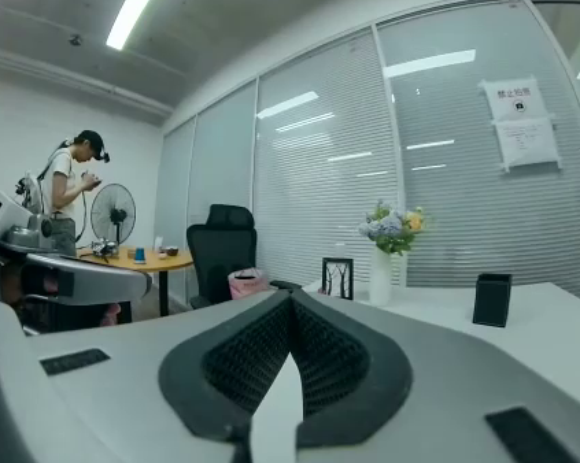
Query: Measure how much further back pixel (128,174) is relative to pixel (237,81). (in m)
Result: 0.76 m
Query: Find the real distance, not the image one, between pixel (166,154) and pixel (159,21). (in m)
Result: 1.82 m
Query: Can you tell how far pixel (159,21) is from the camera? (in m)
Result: 1.46 m
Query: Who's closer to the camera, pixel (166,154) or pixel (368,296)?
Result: pixel (368,296)
